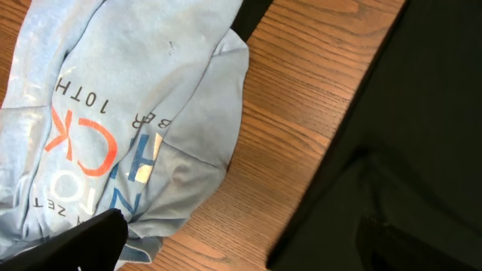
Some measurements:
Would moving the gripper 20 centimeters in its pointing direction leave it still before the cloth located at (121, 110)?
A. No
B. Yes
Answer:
A. No
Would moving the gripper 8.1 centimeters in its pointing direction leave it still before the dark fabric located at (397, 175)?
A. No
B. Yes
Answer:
B. Yes
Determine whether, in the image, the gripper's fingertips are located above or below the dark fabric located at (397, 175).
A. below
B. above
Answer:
A. below
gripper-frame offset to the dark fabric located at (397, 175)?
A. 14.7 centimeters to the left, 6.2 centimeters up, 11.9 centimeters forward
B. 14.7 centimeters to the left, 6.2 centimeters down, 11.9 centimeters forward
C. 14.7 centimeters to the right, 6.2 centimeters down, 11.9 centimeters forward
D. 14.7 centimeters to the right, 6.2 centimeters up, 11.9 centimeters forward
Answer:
C. 14.7 centimeters to the right, 6.2 centimeters down, 11.9 centimeters forward
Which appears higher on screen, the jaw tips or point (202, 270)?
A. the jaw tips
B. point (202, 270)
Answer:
A. the jaw tips
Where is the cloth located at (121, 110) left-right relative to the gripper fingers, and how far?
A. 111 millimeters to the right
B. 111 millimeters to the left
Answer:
B. 111 millimeters to the left
